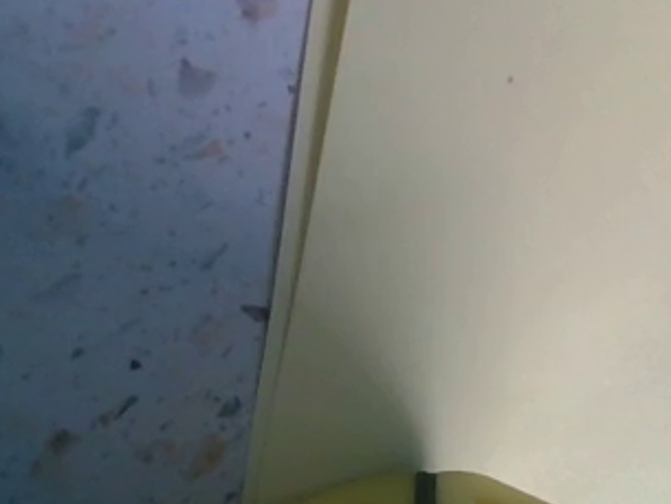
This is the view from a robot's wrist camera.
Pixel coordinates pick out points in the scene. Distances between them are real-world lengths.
As the crow flies, the spot at pixel (218,465) to the spot at pixel (282,351) is 0.012 metres.
The camera is separated from the spot at pixel (218,465) by 0.079 metres.
The spot at pixel (313,192) and the spot at pixel (456,80) are 0.018 metres apart.
Out of the spot at pixel (456,80) and the spot at pixel (562,498), the one further from the camera is the spot at pixel (562,498).
Measured from the camera, the spot at pixel (313,192) is 0.075 metres away.
